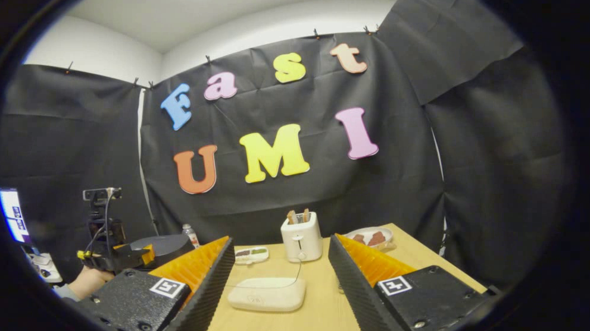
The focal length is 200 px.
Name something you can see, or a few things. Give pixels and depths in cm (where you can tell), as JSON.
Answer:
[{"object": "cooker", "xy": [162, 244]}, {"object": "cream box", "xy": [266, 294], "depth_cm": 33.2}]

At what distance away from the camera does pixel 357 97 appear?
989 millimetres

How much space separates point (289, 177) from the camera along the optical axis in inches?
39.27

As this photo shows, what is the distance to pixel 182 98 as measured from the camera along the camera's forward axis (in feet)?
3.46

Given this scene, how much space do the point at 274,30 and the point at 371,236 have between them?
185.6cm

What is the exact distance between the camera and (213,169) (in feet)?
3.35

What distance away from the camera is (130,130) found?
94.2 cm

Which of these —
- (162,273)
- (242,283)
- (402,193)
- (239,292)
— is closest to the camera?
(162,273)

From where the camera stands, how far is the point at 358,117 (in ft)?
3.19

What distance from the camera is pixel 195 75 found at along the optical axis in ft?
3.62

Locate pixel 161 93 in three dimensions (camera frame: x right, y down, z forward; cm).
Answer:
(-96.5, -61.1, 104.0)

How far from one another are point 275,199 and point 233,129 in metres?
0.53

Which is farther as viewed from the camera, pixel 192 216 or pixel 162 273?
pixel 192 216

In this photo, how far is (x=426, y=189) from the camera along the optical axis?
2.836 ft

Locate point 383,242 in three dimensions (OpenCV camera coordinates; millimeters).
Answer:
(319, 308, 573)

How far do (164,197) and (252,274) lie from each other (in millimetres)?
789

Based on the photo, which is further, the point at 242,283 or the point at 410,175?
the point at 410,175

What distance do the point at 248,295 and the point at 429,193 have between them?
1.02 meters
